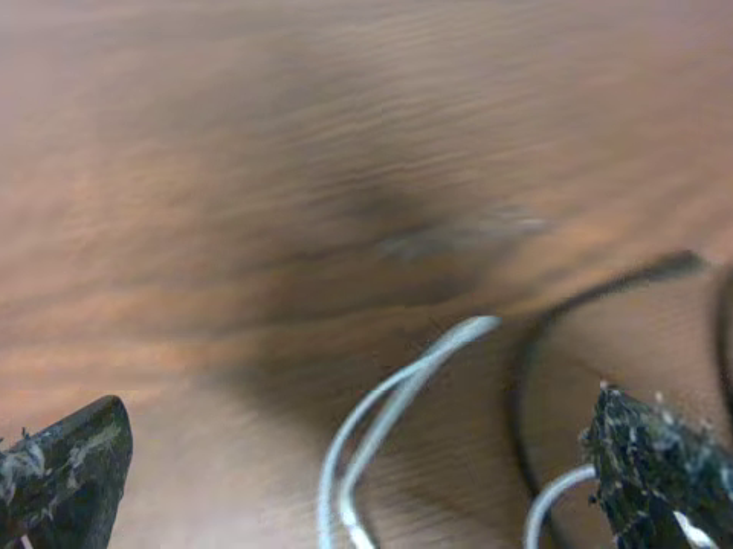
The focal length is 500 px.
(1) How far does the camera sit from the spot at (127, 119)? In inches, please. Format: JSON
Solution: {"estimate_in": 10.1}
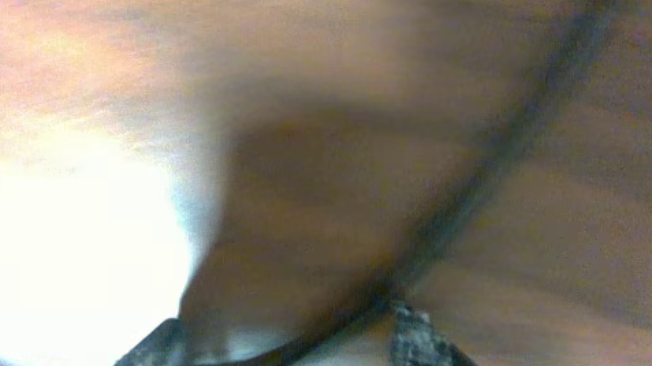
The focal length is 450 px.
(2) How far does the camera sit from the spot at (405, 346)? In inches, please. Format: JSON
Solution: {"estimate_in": 3.4}
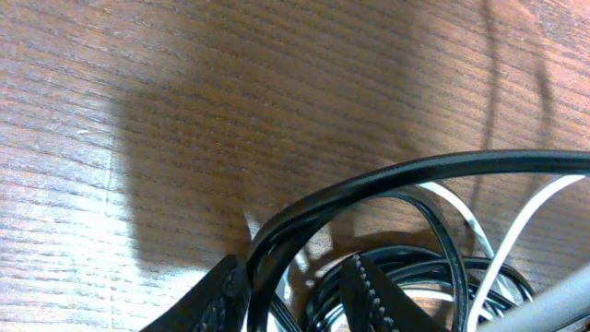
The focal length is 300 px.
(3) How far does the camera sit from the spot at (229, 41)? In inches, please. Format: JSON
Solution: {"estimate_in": 3.1}
